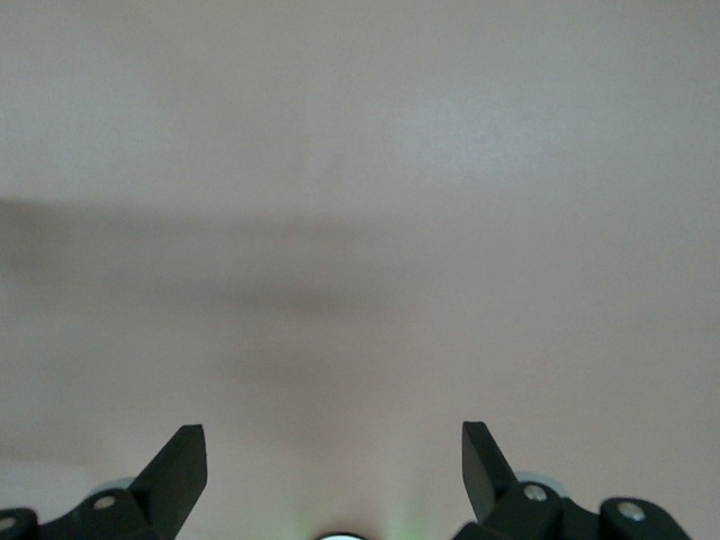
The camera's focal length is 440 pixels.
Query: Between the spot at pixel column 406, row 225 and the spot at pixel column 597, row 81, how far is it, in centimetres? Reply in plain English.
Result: The estimated distance from the spot at pixel column 406, row 225 to the spot at pixel column 597, row 81 is 29.8 cm.
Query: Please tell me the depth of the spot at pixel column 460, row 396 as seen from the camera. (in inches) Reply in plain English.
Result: The camera is separated from the spot at pixel column 460, row 396 by 25.5 in.
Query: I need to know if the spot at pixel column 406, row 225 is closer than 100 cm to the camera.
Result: yes
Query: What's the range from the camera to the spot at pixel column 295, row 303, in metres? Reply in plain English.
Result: Seen from the camera, the spot at pixel column 295, row 303 lies at a depth of 0.636 m.
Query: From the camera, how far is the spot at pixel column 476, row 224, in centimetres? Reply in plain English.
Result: The spot at pixel column 476, row 224 has a depth from the camera of 59.0 cm.
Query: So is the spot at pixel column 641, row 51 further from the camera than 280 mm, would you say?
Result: yes
